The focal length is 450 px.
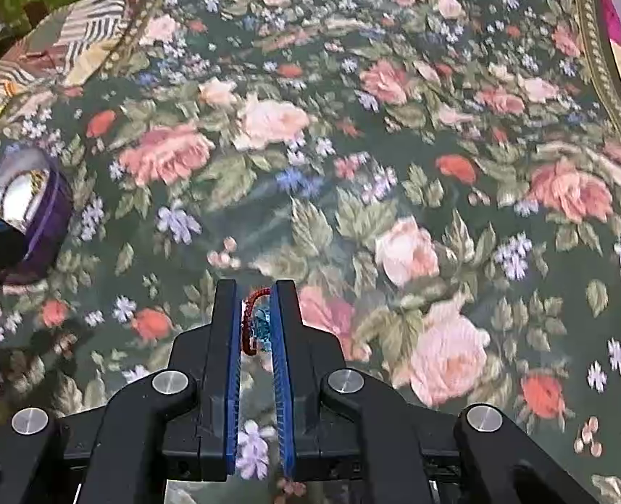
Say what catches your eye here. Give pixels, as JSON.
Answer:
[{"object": "red cord bracelet", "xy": [253, 314]}]

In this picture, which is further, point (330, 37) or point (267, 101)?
point (330, 37)

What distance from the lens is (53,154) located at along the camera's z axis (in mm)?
308

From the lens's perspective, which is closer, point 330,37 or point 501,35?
point 330,37

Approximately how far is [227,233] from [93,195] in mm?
108

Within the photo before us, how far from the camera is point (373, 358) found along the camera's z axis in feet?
0.647

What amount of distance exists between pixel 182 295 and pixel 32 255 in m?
0.100

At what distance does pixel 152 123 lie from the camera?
0.290 meters

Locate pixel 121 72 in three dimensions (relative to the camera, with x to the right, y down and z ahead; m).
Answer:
(-0.234, -0.222, 0.490)

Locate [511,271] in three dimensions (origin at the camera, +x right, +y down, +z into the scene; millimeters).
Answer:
(92, 12, 191)

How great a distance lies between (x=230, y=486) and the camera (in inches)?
7.02

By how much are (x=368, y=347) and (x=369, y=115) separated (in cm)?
18.3

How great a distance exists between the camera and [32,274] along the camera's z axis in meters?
0.242

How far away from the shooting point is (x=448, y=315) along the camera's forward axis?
0.628 feet

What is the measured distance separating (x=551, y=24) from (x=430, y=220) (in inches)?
19.97

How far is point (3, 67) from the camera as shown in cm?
75.0

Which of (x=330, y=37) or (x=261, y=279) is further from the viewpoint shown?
(x=330, y=37)

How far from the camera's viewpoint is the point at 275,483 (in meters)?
0.173
